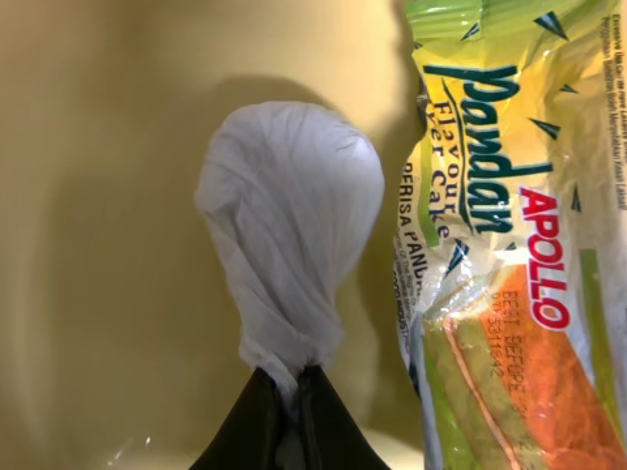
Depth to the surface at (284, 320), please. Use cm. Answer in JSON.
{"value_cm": 8.9}
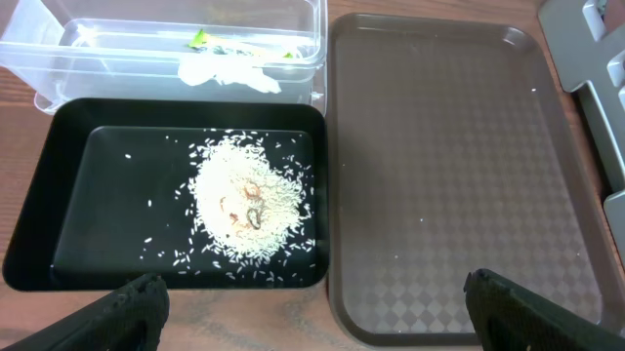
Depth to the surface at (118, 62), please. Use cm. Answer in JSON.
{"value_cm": 29.0}
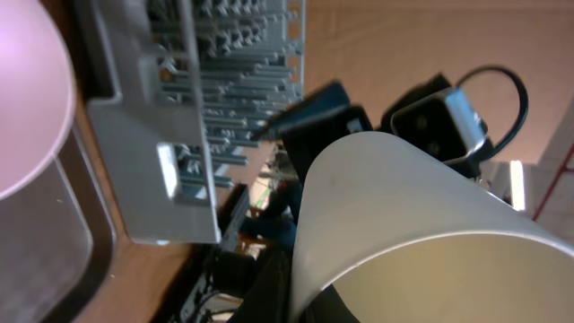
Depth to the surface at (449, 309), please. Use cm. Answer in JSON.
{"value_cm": 10.1}
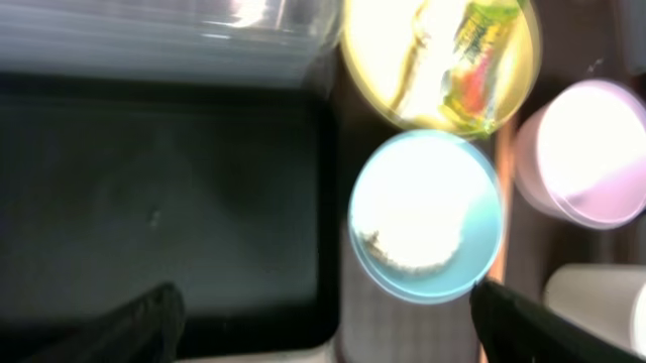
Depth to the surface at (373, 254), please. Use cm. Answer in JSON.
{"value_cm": 26.1}
